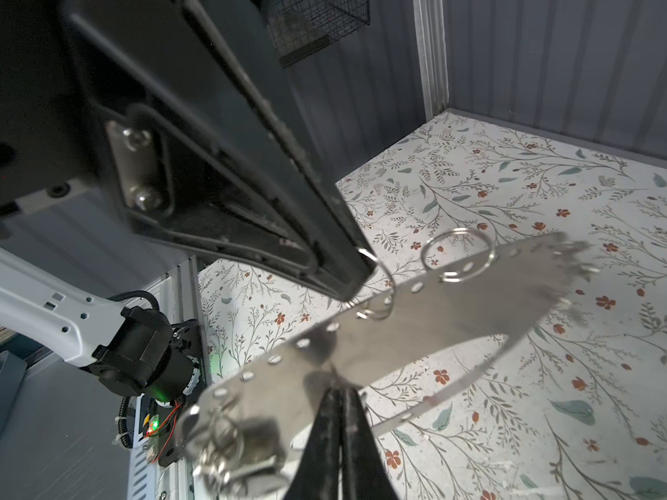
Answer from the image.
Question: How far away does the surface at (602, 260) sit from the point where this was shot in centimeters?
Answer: 34.0cm

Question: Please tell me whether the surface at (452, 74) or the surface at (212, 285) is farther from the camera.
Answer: the surface at (452, 74)

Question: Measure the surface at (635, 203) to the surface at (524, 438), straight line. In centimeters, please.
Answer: 34.1cm

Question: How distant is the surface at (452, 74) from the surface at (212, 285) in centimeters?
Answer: 73.8cm

